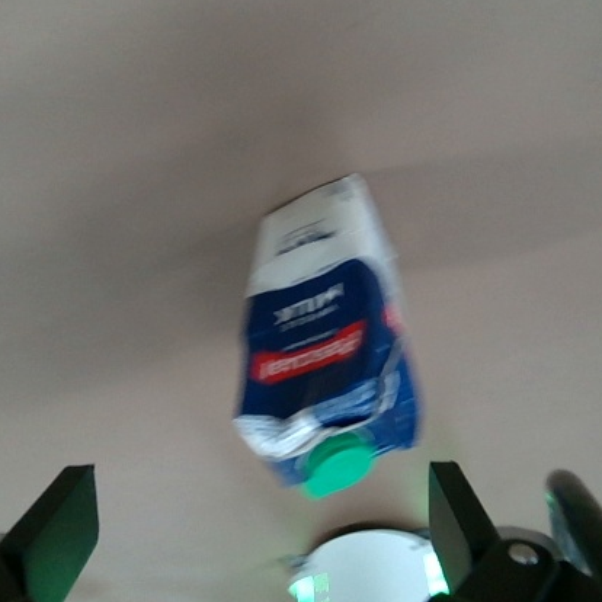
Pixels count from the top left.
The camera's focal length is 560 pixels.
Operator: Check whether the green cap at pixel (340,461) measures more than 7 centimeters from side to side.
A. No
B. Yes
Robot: A
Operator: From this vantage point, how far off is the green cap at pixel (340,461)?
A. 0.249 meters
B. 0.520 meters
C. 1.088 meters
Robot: A
